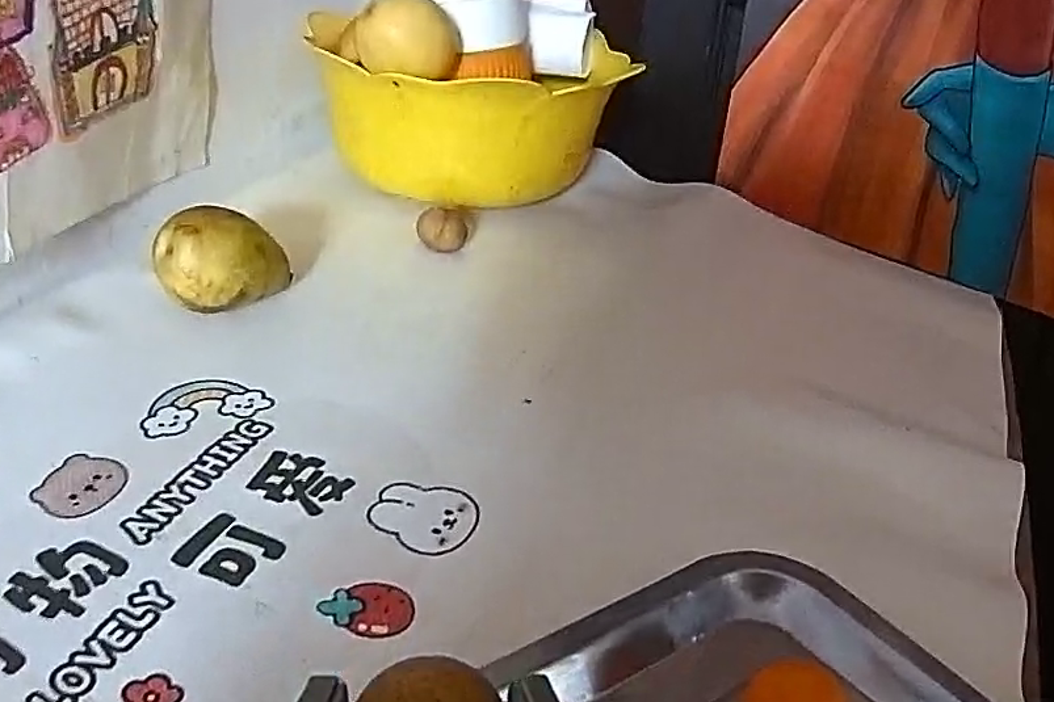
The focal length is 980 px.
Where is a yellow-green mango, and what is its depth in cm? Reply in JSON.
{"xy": [217, 260], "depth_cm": 44.9}
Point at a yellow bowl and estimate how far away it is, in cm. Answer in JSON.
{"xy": [463, 129], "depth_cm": 53.5}
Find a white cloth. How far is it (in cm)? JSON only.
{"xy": [680, 398], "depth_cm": 44.9}
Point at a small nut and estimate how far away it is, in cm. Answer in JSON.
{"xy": [446, 230], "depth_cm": 54.4}
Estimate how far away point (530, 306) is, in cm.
51.0
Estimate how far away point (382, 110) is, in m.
0.540
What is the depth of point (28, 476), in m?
0.363
